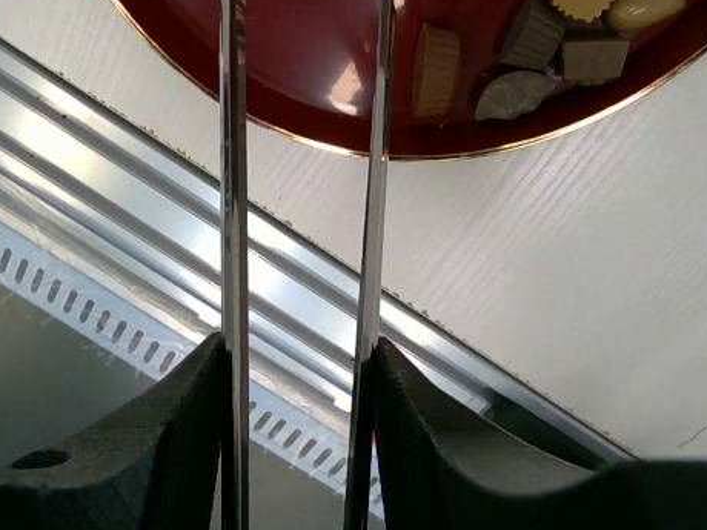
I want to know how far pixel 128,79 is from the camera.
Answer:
Estimated at 28.3 cm.
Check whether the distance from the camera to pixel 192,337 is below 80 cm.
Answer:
yes
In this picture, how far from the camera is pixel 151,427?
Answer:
About 8.4 cm from the camera.
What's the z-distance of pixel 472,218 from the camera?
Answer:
About 29.2 cm from the camera.
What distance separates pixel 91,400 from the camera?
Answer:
Looks like 36.4 cm.
